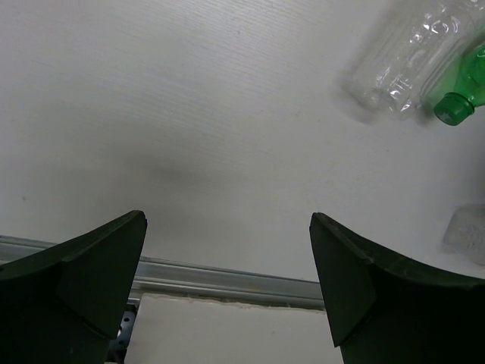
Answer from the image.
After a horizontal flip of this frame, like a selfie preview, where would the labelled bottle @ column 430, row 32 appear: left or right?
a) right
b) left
b) left

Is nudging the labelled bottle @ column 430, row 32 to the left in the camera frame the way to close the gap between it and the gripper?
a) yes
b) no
a) yes

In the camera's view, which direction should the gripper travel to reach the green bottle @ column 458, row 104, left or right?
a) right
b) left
a) right

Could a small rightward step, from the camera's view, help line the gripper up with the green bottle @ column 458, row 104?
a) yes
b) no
a) yes

